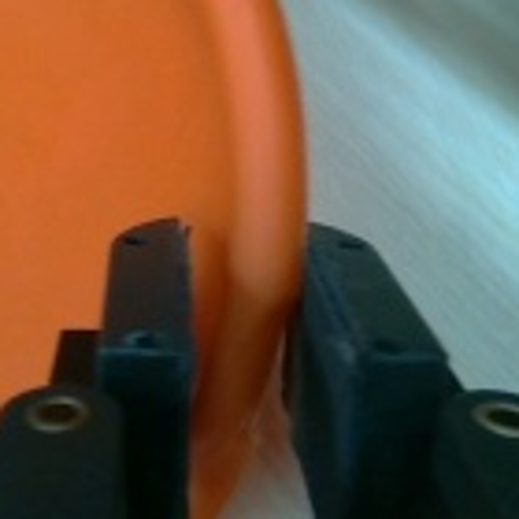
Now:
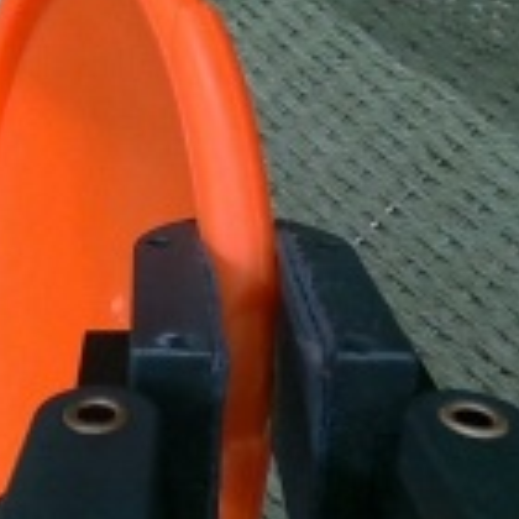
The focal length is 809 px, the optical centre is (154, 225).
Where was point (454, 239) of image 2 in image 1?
out of view
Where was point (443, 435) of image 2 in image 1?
on the gripper
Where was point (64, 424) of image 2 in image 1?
on the gripper
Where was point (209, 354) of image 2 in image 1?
on the gripper
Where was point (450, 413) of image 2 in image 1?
on the gripper
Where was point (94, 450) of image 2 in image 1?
on the gripper
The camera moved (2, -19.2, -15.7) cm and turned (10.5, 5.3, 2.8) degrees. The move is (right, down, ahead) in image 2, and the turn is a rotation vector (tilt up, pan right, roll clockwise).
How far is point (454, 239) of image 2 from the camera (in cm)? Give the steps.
Match in image 1: out of view, so can't triangulate
Depth by eye ~ 35.0 cm
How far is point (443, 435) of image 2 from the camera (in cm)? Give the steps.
Match in image 1: it moves with the camera, so can't triangulate
Depth by eye ~ 6.5 cm
